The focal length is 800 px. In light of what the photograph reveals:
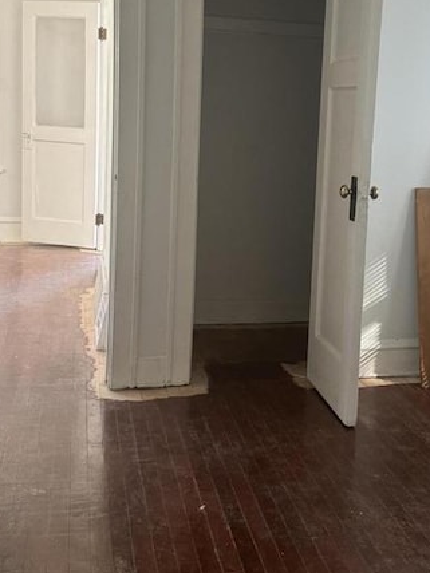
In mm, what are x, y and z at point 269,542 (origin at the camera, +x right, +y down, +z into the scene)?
(183, 821, 2689)

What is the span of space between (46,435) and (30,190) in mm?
4219

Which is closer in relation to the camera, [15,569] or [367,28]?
[15,569]

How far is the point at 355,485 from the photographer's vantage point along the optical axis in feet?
10.1

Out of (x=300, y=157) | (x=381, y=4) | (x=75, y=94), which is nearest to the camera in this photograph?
(x=381, y=4)

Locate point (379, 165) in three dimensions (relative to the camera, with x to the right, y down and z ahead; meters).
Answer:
(0.84, -0.61, 3.97)

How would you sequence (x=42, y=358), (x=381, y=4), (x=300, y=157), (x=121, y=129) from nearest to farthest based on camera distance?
(x=381, y=4), (x=121, y=129), (x=42, y=358), (x=300, y=157)

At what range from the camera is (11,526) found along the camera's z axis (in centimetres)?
277

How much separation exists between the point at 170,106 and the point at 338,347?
1353 mm

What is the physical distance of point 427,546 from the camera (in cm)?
269

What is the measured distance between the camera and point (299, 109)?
16.6ft

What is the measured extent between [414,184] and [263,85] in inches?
56.1

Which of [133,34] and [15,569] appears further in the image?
[133,34]

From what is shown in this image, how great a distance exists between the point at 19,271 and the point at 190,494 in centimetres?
367

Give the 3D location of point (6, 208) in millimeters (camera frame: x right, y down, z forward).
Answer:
(-1903, -732, 7497)

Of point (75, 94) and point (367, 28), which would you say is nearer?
point (367, 28)

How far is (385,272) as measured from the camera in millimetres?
4108

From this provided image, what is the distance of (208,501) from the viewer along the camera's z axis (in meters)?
2.94

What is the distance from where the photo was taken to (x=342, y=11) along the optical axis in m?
3.56

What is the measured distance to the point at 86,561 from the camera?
2579mm

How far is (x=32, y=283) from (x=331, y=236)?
2.81 m

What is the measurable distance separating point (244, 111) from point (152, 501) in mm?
2828

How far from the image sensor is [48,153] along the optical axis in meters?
7.19
